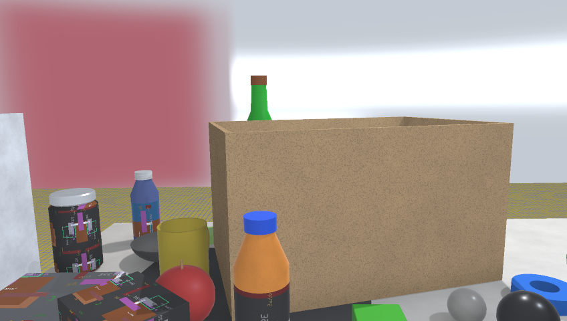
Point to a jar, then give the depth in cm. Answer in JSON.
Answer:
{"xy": [75, 231], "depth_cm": 56.6}

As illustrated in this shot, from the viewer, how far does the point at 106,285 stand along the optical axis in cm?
39.9

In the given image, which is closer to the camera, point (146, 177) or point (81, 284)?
point (81, 284)

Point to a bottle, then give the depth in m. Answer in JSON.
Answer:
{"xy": [261, 272], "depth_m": 0.331}

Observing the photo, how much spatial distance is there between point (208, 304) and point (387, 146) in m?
0.277

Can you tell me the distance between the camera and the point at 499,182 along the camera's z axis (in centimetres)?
52.2

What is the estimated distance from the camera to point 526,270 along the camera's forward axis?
1.895ft

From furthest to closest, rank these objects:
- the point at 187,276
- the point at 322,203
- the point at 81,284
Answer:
the point at 81,284 > the point at 322,203 > the point at 187,276

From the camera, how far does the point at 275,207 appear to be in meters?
0.446

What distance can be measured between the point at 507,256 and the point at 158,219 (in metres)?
0.600

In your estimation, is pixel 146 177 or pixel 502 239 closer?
pixel 502 239

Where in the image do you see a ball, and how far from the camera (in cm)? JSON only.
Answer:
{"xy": [466, 305], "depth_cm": 42.4}

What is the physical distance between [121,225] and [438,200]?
0.633 meters

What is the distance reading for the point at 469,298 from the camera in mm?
427

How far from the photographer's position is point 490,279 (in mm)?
541

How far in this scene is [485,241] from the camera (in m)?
0.530

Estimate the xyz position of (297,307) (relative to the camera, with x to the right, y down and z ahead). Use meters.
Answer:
(0.017, 0.179, 0.472)

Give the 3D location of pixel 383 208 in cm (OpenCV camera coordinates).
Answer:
(12.4, 6.0, 48.2)

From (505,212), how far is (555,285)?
0.343ft

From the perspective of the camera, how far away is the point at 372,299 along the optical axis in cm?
49.7
